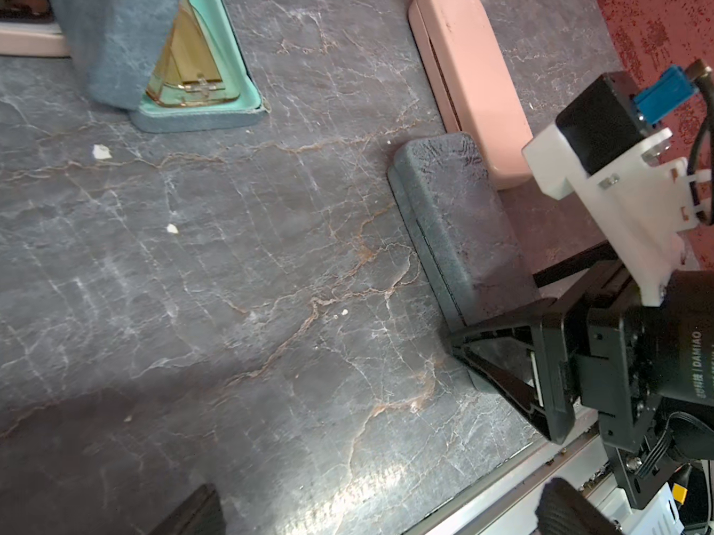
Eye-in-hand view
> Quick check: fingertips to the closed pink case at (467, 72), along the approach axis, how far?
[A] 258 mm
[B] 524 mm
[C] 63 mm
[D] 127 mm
[A] 258 mm
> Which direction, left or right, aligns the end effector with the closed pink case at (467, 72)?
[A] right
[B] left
[A] right
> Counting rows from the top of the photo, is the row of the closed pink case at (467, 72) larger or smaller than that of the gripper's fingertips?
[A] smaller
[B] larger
[A] smaller
